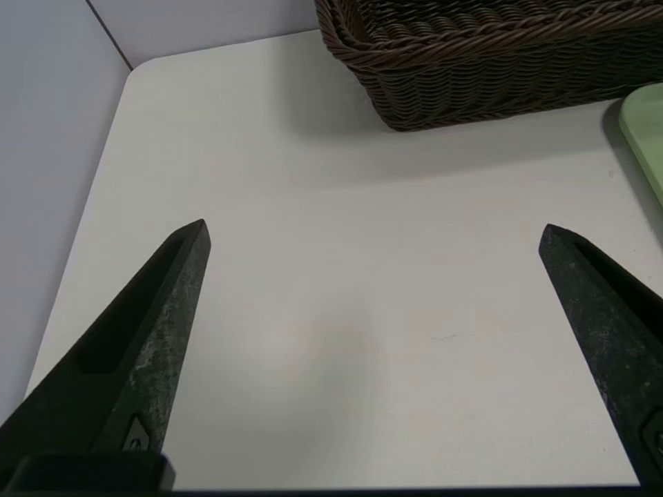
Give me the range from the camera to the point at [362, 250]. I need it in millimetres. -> about 309 mm
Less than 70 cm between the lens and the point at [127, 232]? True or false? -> true
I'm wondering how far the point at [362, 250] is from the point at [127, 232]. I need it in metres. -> about 0.190 m
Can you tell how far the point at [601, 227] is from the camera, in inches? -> about 11.2 in
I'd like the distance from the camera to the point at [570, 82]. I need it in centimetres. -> about 31.4 cm
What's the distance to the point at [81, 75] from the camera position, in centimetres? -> about 40.4 cm
